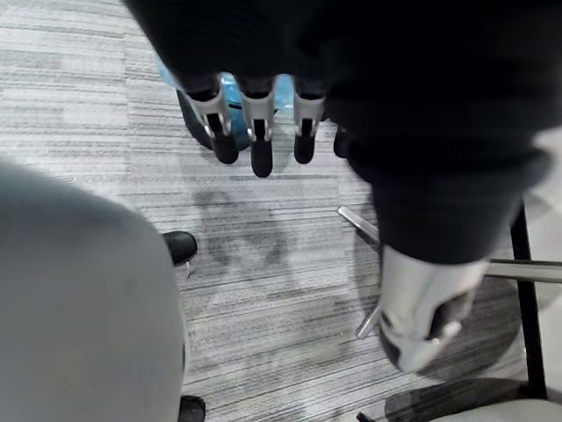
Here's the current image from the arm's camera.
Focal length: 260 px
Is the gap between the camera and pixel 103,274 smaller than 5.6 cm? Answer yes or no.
No
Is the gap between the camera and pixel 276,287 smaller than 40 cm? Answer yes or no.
No
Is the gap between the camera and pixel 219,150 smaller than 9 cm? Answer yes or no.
No
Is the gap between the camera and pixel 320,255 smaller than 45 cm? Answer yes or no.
No
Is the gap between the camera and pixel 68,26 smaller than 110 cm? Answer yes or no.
Yes
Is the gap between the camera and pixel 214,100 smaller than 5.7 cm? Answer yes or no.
No
